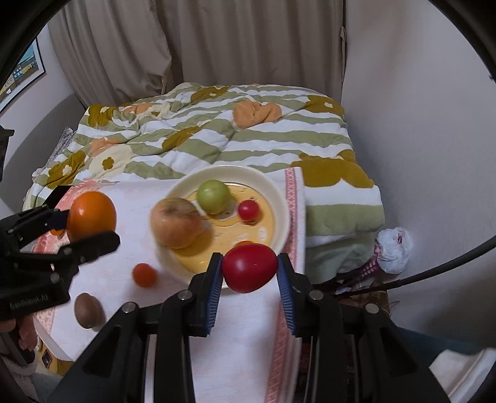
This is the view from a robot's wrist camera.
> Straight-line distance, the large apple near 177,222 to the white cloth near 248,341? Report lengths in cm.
Around 16.9 centimetres, point to point.
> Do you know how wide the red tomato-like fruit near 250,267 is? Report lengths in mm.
It's about 33 millimetres across.
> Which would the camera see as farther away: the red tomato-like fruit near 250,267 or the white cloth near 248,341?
The white cloth, it's more distant.
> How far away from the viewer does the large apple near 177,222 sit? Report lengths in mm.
The large apple near 177,222 sits about 216 millimetres away.
